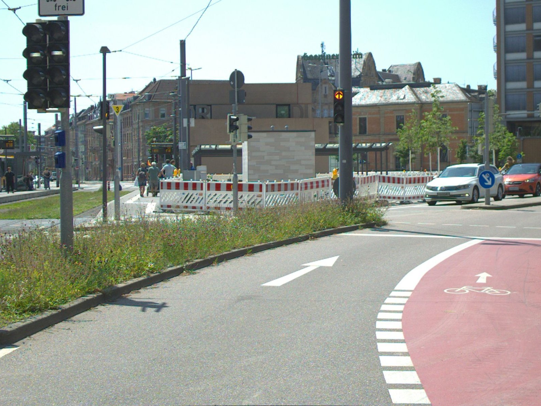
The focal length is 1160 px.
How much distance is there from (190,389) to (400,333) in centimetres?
327

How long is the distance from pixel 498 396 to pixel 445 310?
15.8ft

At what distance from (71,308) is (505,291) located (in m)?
5.75

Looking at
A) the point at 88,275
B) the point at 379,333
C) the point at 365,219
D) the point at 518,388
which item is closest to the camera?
the point at 518,388

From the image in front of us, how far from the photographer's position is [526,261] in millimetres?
19186

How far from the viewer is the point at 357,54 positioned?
91.0 feet

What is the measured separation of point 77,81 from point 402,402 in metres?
7.76

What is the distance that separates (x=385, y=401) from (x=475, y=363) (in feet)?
6.04

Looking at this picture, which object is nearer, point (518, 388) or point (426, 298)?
point (518, 388)

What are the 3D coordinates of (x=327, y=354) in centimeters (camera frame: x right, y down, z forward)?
(47, 125, 970)

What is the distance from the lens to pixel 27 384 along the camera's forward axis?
27.1ft

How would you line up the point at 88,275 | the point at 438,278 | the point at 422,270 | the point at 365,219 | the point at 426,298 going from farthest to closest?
1. the point at 365,219
2. the point at 422,270
3. the point at 438,278
4. the point at 426,298
5. the point at 88,275

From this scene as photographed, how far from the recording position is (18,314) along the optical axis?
10755 mm

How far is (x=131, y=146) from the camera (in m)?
34.0

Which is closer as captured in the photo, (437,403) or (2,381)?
(437,403)

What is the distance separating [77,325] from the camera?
11.1m

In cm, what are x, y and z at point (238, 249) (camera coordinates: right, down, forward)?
(-52, 75, 1875)

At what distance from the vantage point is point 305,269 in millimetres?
17336

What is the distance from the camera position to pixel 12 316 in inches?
419

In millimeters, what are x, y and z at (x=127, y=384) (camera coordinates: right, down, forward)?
(-1027, 1294, 8301)

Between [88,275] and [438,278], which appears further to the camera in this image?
[438,278]

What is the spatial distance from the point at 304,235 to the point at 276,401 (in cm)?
1494

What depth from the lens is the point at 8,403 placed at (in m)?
7.59
